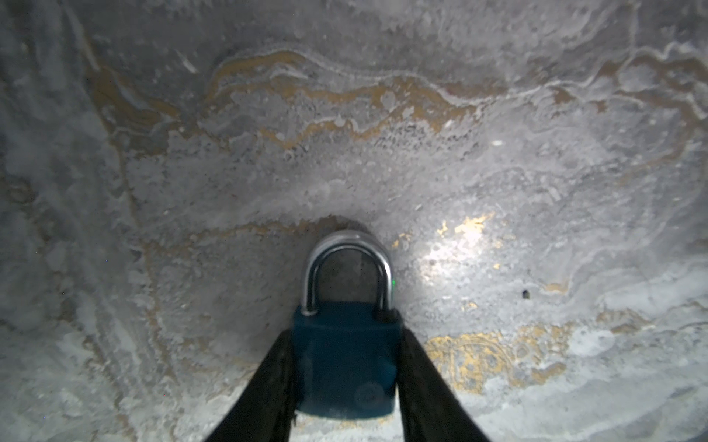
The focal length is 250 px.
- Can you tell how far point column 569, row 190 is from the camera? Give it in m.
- Roughly 0.084 m from the viewpoint.
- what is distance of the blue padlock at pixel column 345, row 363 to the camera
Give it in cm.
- Approximately 8.2 cm.
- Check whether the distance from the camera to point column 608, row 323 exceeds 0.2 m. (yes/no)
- No
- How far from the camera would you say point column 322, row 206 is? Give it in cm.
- It's 8.6 cm away.
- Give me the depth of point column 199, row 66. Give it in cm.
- Maybe 7.9 cm.
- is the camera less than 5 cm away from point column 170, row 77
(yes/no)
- No
